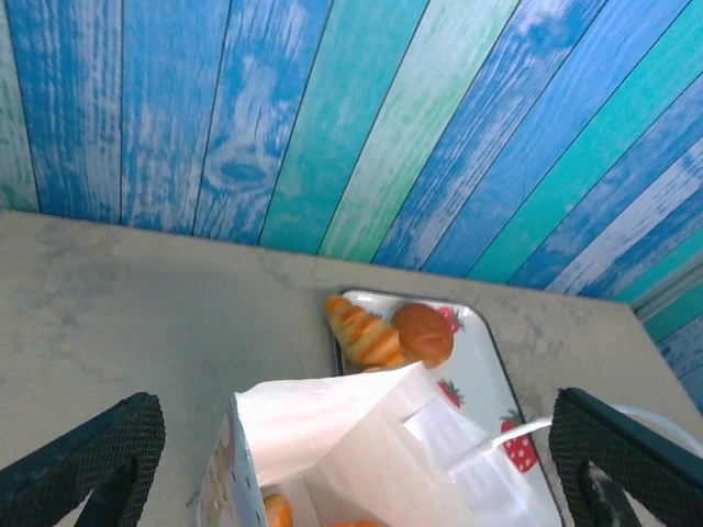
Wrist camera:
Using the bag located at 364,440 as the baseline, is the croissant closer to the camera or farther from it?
farther

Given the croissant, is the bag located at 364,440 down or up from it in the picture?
down

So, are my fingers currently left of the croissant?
Yes

